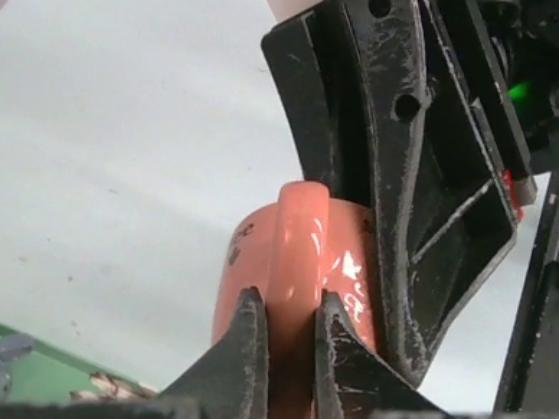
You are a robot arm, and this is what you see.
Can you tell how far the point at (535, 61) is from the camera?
251 mm
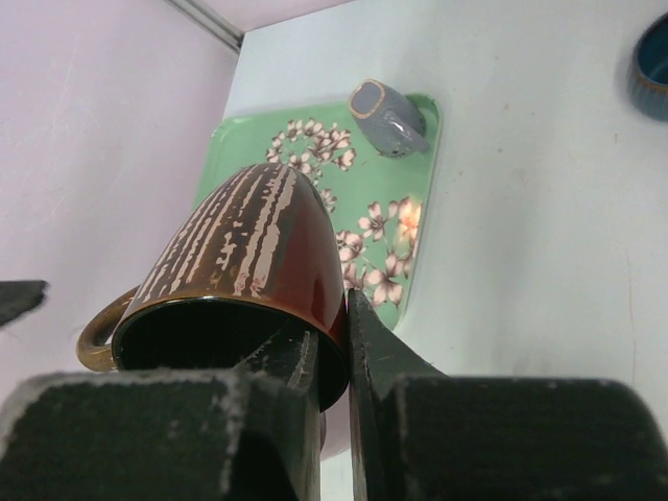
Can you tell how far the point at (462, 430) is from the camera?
31 mm
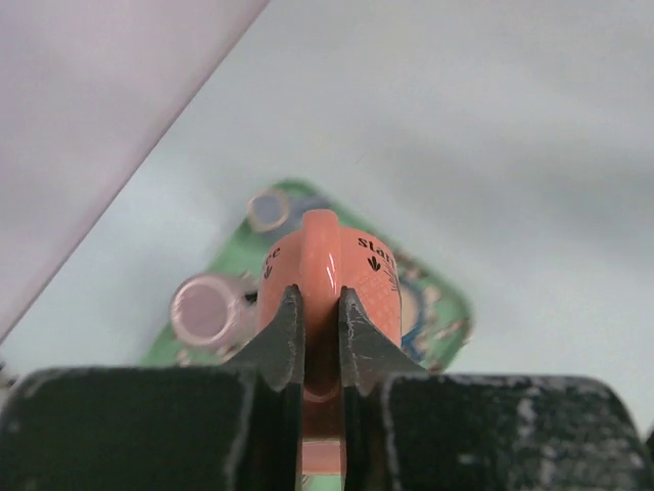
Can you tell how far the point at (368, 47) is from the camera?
535 mm
